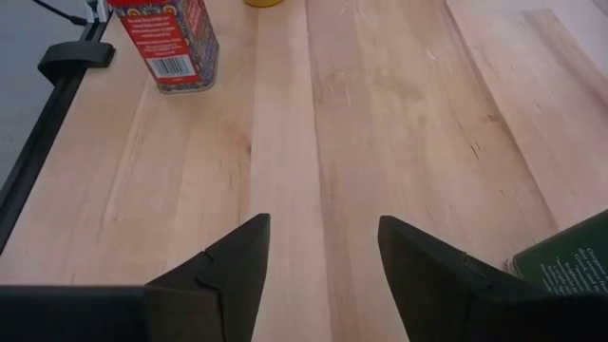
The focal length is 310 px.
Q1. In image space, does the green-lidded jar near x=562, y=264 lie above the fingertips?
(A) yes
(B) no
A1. (B)

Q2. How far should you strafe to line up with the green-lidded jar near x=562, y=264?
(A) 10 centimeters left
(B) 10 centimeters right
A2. (B)

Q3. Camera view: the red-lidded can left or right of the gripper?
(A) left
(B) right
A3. (A)

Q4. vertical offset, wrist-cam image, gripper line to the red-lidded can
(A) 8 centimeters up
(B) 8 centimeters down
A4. (A)

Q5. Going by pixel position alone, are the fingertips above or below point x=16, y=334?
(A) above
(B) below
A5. (A)

